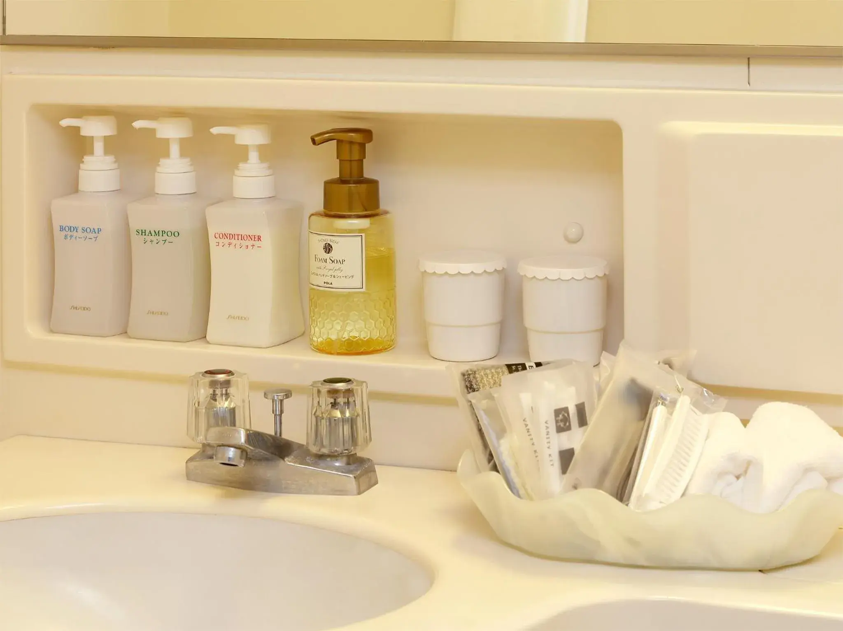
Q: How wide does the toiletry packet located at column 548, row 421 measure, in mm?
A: Around 66 mm, I'd say.
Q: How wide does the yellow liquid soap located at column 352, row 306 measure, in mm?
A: Around 77 mm, I'd say.
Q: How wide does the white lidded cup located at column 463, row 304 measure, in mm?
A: Around 70 mm, I'd say.
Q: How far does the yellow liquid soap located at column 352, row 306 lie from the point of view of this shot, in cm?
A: 143.5 cm, roughly.
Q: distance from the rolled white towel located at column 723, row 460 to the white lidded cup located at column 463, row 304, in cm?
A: Best guess: 30.1 cm.
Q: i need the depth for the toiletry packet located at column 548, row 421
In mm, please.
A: Estimated at 1240 mm.
